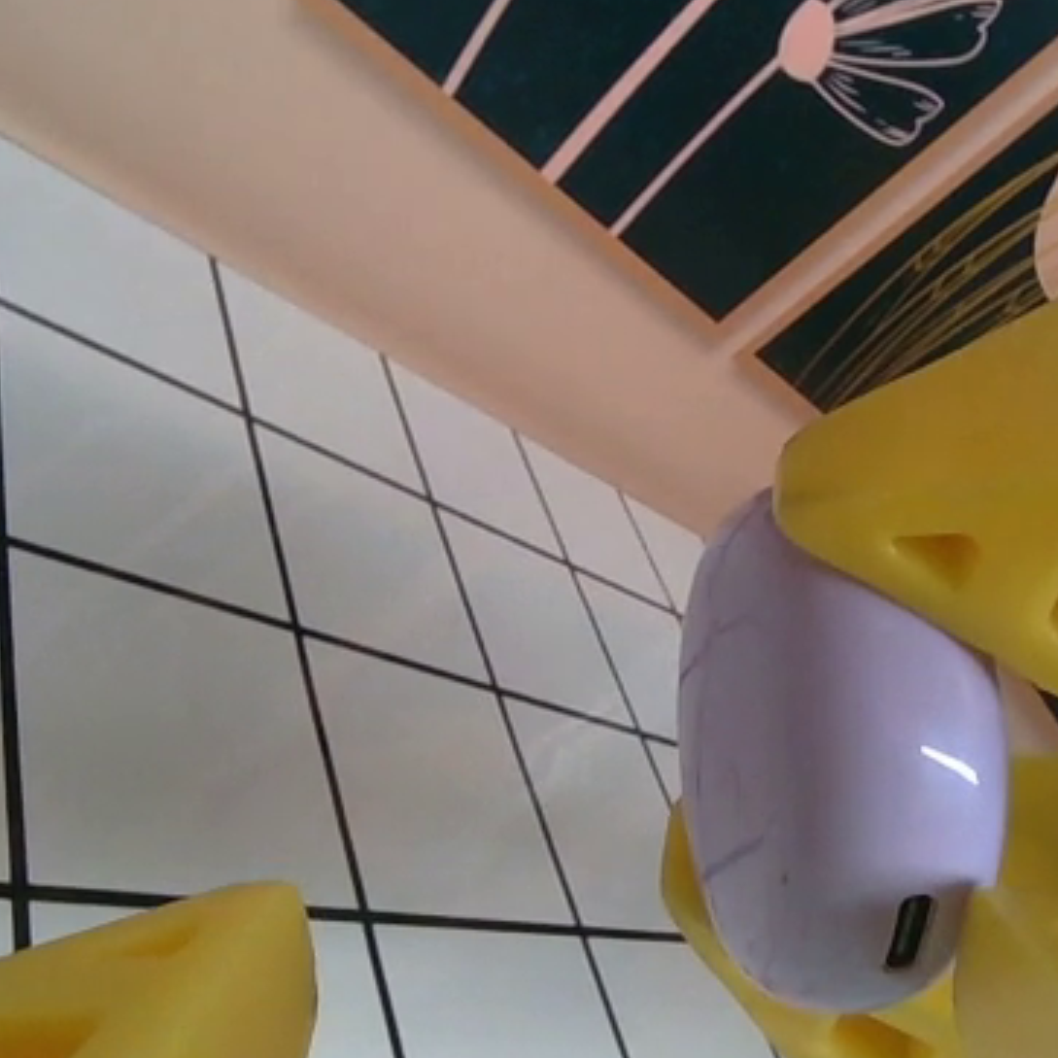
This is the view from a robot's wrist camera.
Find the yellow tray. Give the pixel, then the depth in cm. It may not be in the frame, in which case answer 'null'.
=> null
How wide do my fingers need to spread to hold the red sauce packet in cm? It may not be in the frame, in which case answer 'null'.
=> null
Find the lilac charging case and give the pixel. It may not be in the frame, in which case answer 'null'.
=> [843, 747]
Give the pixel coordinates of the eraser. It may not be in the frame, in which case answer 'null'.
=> null
